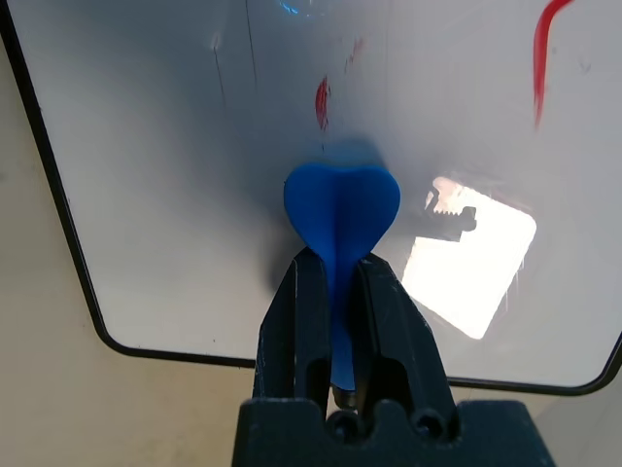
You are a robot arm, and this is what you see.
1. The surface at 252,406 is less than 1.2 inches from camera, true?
Nope
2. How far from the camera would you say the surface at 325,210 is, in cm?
11.1 centimeters
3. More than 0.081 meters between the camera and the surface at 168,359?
Yep
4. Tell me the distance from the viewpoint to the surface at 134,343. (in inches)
6.5 inches
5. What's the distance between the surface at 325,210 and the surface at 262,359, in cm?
4.8 centimeters
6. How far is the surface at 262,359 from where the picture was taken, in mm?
80 millimeters
